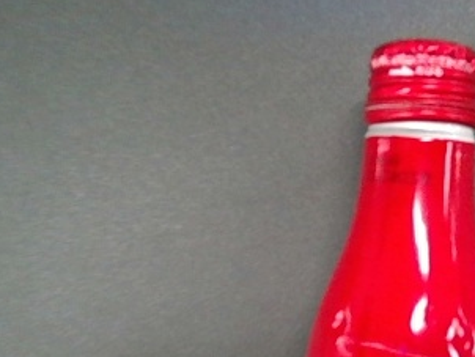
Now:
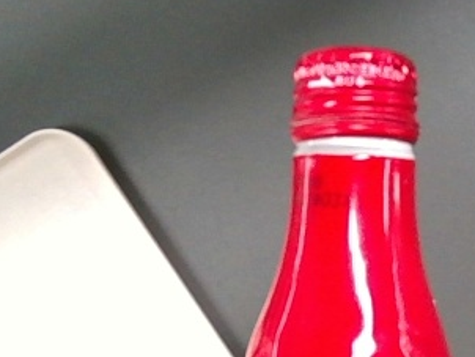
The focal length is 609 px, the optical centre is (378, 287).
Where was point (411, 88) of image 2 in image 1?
moved
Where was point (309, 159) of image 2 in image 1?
moved
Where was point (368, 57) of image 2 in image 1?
moved
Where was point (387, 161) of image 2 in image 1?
moved
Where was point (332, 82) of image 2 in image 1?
moved
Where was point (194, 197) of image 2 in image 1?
out of view
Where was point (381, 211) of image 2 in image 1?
moved
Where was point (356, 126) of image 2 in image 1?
moved
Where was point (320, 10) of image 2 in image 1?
out of view
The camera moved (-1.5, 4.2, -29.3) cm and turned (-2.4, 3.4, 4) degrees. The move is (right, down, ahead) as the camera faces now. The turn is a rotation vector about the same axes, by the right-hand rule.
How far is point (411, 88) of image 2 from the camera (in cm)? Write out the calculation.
Match in image 1: it moved, so can't triangulate
Depth by eye ~ 12.6 cm
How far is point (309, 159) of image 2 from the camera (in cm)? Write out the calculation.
Match in image 1: it moved, so can't triangulate
Depth by eye ~ 12.3 cm
